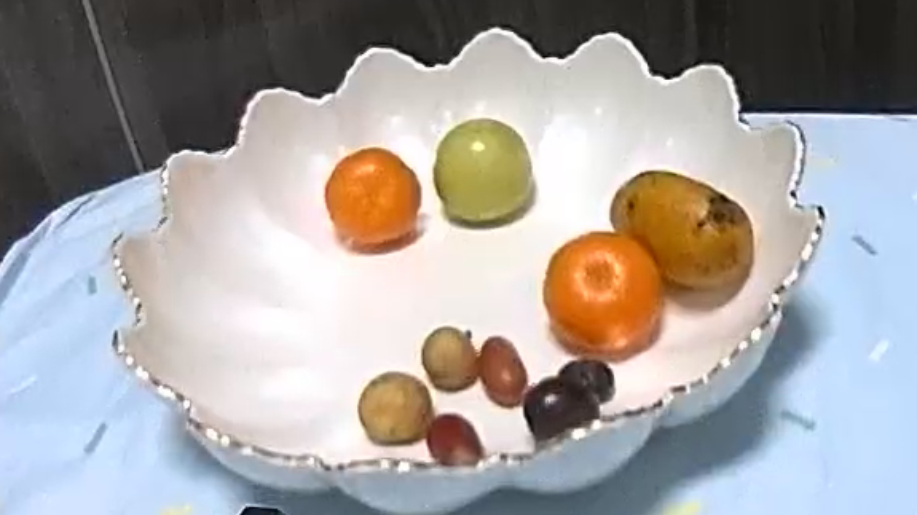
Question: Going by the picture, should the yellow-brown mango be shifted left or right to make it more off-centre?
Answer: right

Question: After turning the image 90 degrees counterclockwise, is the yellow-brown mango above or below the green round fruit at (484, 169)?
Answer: above

